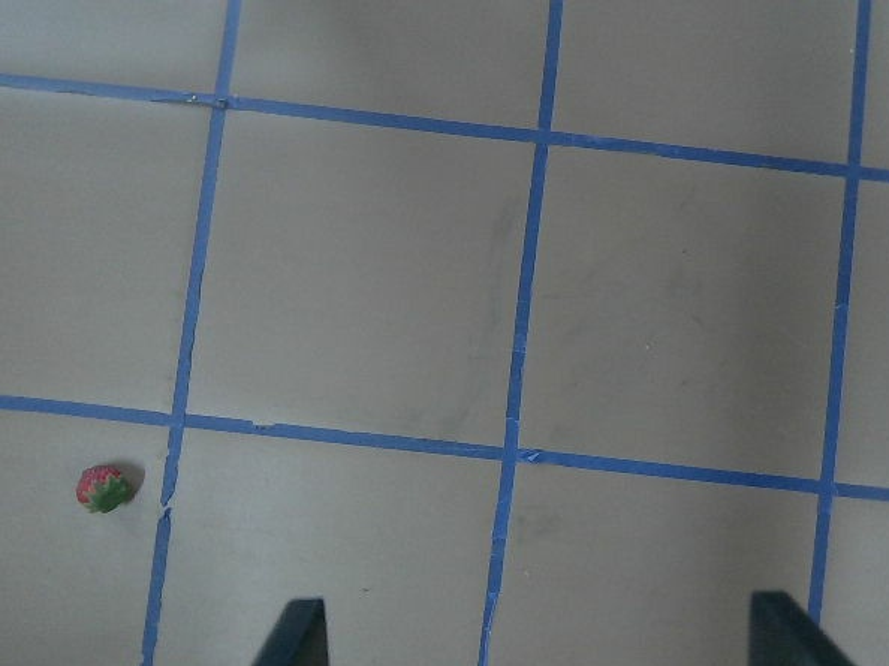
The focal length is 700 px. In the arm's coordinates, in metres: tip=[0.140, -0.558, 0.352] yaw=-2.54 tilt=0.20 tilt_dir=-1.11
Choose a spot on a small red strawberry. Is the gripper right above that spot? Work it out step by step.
Small red strawberry: at (105, 487)
Where the gripper would land: (491, 486)
Offset right in the image: about -0.267 m
Offset up in the image: about 0.007 m
Image right, in the arm's axes = (cos(yaw), sin(yaw)) = (cos(-2.54), sin(-2.54)) = (-0.824, -0.566)
Image up, in the arm's axes = (-sin(yaw), cos(yaw)) = (0.566, -0.824)
Move = offset right * image right + offset up * image up = -0.267 * (-0.824, -0.566) + 0.007 * (0.566, -0.824) = (0.224, 0.145) m
New position = tip + move = (0.140, -0.558) + (0.224, 0.145) = (0.364, -0.413) m
Length of the move = sqrt(0.224^2 + 0.145^2) = 0.267 m
Lined up (within 0.02 m)? 0.267 >= 0.02, so no
